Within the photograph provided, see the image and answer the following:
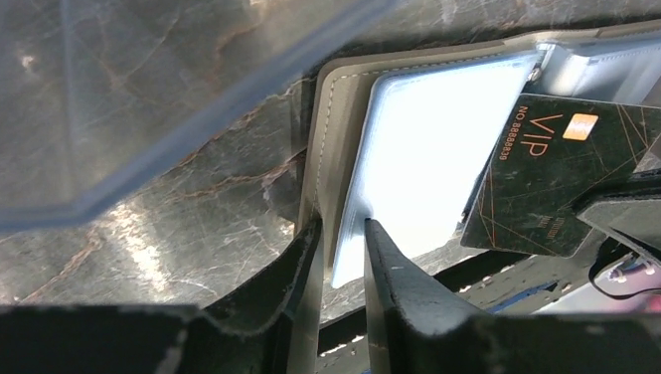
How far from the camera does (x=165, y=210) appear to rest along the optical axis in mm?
121

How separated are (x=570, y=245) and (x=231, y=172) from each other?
0.513 ft

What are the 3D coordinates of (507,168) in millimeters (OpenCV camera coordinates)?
(68, -7, 163)

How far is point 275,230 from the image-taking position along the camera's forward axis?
0.147 m

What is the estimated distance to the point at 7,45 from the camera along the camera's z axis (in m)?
0.078

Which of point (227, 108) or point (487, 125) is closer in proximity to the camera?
point (227, 108)

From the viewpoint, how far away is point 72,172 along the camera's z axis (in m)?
0.101

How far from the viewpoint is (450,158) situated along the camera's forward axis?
0.475 feet

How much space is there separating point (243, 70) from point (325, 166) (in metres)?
0.042

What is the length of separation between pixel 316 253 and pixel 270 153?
0.031 metres

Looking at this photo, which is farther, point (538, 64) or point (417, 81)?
point (538, 64)

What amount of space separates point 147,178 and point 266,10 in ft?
0.169

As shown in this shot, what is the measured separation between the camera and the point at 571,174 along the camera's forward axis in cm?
16.4

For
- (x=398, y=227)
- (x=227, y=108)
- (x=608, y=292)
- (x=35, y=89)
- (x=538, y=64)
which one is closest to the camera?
(x=35, y=89)

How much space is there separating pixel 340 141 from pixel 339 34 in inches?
1.30

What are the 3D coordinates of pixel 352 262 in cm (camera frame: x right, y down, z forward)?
(0.9, 2.9, 16.5)

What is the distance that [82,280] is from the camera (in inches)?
4.93

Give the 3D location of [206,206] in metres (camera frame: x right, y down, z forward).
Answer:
(-0.036, 0.006, 0.126)

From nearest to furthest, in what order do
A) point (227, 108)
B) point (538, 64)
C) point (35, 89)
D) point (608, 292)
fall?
point (35, 89), point (227, 108), point (538, 64), point (608, 292)

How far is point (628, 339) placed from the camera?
3.2cm

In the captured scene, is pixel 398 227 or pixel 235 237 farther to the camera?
pixel 398 227

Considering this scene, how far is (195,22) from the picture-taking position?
8.9 cm

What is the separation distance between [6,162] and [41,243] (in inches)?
1.04
